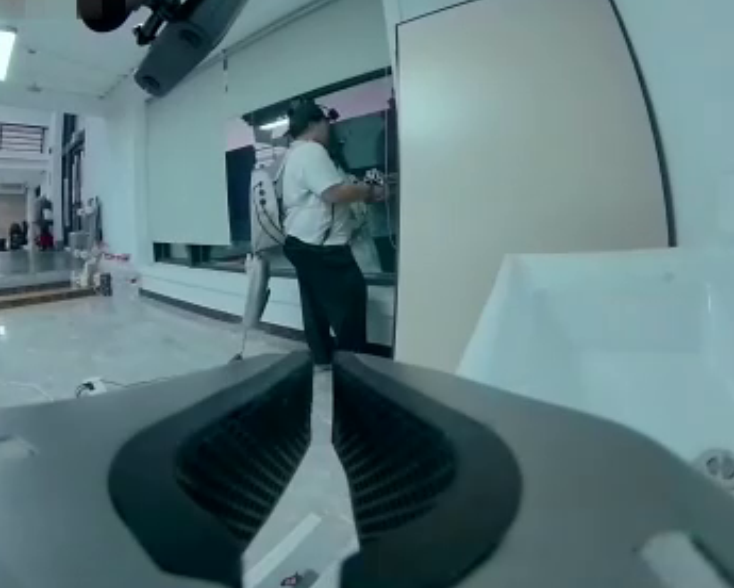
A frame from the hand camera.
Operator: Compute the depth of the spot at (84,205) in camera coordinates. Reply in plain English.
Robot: Looking through the camera, the spot at (84,205) is about 3.91 m away.
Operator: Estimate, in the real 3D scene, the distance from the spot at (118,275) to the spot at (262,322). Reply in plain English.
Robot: The distance of the spot at (118,275) from the spot at (262,322) is about 2.61 m.
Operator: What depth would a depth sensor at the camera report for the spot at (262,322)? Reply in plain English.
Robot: In this image, the depth of the spot at (262,322) is roughly 2.63 m.
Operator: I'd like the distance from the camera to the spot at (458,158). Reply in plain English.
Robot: The spot at (458,158) sits 1.08 m from the camera.
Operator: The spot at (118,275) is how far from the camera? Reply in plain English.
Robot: From where the picture was taken, the spot at (118,275) is about 3.58 m away.
